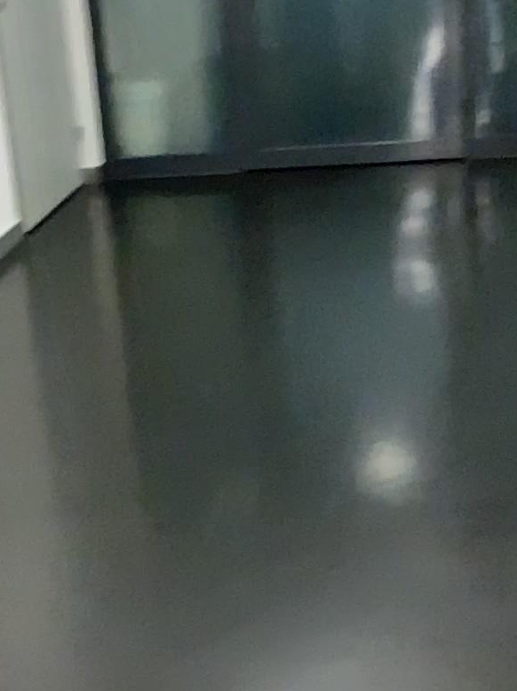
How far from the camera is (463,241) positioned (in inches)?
200

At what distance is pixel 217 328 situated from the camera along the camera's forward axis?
174 inches

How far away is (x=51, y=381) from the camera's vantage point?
160 inches

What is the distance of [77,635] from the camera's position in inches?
108

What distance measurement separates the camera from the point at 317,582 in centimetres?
287

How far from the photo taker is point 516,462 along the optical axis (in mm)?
3353

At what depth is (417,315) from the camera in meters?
4.36

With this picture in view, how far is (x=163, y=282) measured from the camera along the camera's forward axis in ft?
16.2
